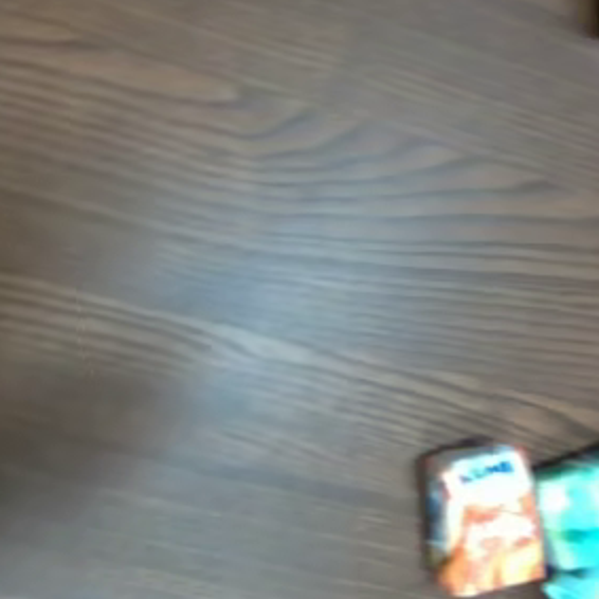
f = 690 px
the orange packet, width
About 5.7 centimeters.
